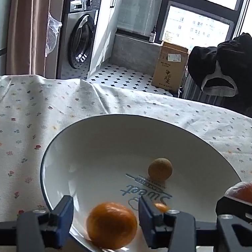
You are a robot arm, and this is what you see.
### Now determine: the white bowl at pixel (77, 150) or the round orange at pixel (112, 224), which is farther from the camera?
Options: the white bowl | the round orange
the white bowl

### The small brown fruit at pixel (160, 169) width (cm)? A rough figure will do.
3 cm

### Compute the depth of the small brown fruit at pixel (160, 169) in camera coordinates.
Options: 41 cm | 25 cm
25 cm

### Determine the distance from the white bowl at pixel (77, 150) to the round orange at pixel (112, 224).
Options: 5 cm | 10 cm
10 cm

